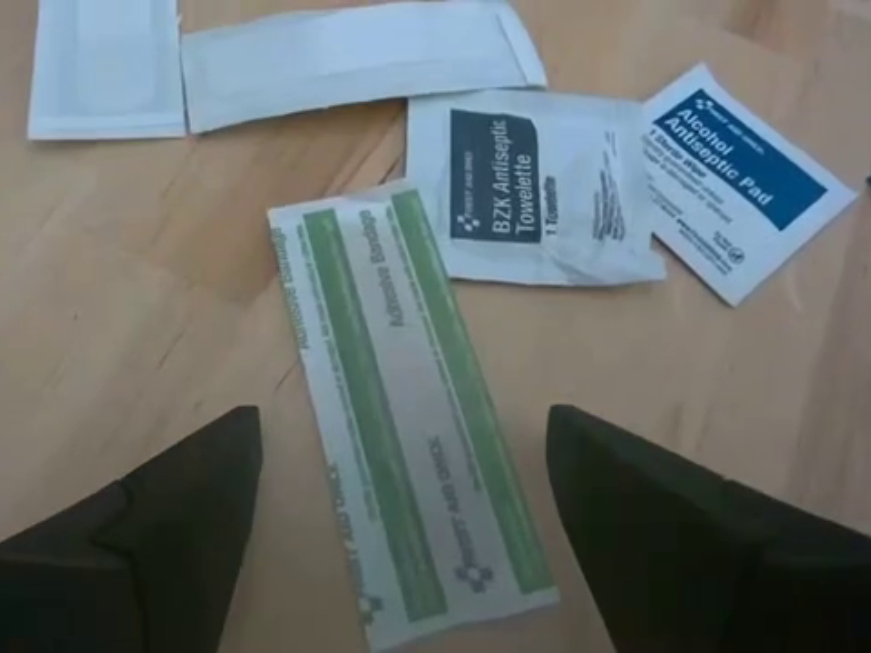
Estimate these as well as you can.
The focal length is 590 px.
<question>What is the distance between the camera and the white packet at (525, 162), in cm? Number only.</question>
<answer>13.6</answer>
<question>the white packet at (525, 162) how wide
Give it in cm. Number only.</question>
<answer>5.3</answer>
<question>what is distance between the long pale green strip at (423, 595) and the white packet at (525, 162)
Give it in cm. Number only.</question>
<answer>9.6</answer>
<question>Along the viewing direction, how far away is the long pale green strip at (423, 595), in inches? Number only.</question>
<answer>4.0</answer>
